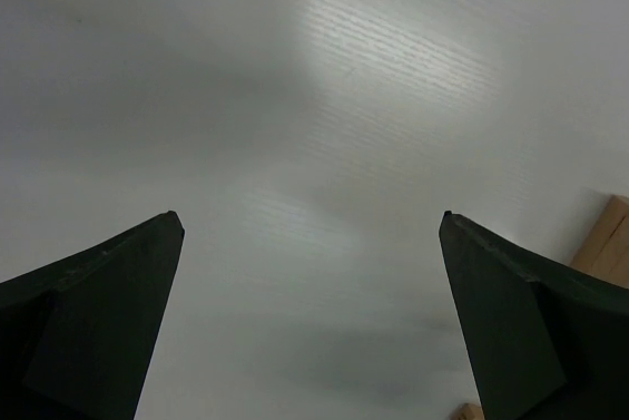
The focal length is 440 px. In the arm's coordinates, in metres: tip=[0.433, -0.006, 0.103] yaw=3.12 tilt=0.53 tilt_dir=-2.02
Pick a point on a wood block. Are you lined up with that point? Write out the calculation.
Wood block: pixel (469, 418)
Spot straight below the gripper: (274, 139)
Offset right in the image ≈ 0.152 m
Offset up in the image ≈ -0.267 m
Image right, in the arm's axes = (cos(yaw), sin(yaw)) = (cos(3.12), sin(3.12)) = (-1.000, 0.022)
Image up, in the arm's axes = (-sin(yaw), cos(yaw)) = (-0.022, -1.000)
Move = offset right × image right + offset up × image up = 0.152 × (-1.000, 0.022) + (-0.267) × (-0.022, -1.000) = (-0.146, 0.270) m
Target = tip + move = (0.433, -0.006) + (-0.146, 0.270) = (0.287, 0.264) m
Length of the move = √((-0.146)² + 0.270²) = 0.307 m
Lined up (within 0.02 m)? 0.307 ≥ 0.02, so no
